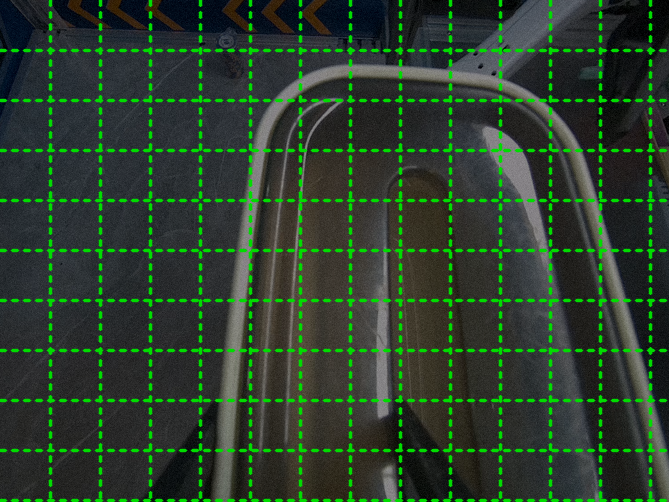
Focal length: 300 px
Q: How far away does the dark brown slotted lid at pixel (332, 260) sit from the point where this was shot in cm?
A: About 9.8 cm.
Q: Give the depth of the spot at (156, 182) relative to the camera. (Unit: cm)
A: About 50.2 cm from the camera.
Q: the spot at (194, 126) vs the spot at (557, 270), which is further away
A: The spot at (194, 126), it's more distant.
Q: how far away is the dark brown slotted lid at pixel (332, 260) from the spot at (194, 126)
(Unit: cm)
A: roughly 55.3 cm
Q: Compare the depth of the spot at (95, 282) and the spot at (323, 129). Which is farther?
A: I'd go with the spot at (95, 282).
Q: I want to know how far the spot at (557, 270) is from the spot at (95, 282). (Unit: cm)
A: approx 56.9 cm
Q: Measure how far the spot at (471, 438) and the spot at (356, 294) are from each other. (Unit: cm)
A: Estimated: 4.9 cm.
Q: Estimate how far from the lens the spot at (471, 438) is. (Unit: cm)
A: It's 9.0 cm away.
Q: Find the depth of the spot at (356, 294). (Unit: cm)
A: Roughly 9.5 cm from the viewpoint.
